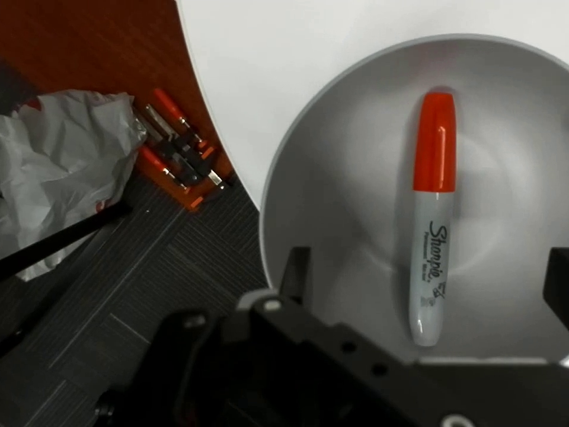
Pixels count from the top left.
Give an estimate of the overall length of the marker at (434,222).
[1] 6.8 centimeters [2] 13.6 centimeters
[2]
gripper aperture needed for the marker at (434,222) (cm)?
2.0 centimeters
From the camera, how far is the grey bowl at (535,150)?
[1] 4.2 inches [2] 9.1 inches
[2]
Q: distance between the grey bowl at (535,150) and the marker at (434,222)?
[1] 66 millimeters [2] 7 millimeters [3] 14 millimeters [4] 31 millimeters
[1]
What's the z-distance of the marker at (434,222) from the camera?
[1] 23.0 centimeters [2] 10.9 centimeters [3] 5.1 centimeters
[1]
